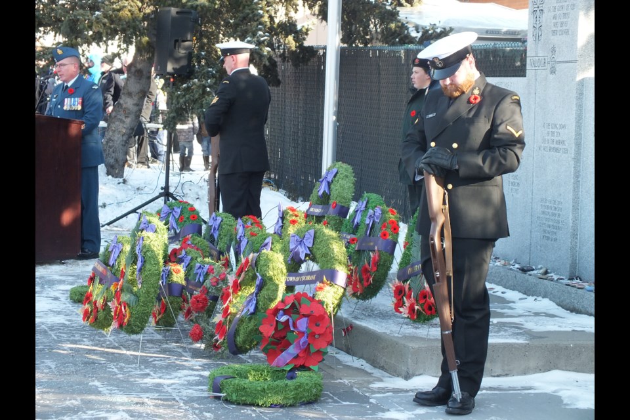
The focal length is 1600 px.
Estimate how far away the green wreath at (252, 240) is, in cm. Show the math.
Edge pixels: (249, 215), (249, 255)
Actual span ≈ 26.8 cm
Apparent span = 255 − 215 = 40 px
Depth = focal length × actual span ÷ apparent span = 1600 × 26.8 ÷ 40 = 1072.0 cm
